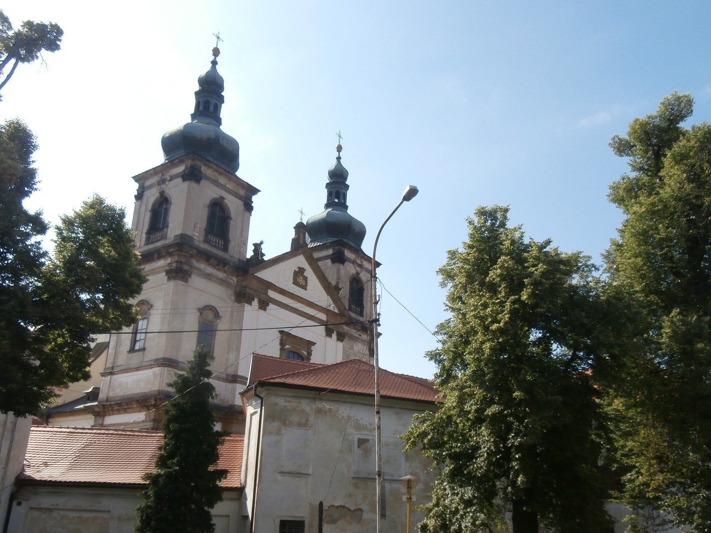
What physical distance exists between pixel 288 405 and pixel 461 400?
19.8ft

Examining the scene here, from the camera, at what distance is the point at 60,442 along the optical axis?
72.1ft

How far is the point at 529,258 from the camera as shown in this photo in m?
16.0

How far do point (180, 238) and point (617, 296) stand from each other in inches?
964

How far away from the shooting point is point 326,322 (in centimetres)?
4070

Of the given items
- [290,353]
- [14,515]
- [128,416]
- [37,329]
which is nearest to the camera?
[37,329]

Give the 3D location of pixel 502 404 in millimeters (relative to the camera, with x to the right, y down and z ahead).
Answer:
(3307, 3119, 15021)

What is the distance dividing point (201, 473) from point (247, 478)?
188cm

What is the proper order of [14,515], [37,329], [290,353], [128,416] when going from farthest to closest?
[290,353], [128,416], [14,515], [37,329]

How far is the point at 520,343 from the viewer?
15.3m

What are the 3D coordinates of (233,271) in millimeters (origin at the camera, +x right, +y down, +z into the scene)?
(-6669, 283, 36933)

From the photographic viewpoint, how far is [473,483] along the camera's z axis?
1545cm

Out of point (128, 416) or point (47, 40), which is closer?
point (47, 40)

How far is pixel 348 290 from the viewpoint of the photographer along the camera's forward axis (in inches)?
1896

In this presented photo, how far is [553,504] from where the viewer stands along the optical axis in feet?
49.3

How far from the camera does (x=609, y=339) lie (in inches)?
576

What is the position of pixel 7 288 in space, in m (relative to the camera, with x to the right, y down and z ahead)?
(-7.06, 0.46, 13.78)

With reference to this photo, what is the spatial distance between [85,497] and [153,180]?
22.8 m

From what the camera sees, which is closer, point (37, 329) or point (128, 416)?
point (37, 329)

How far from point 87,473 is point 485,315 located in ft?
42.4

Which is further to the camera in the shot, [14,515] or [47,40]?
[14,515]

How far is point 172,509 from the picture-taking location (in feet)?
58.2

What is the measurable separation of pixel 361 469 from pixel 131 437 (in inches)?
321
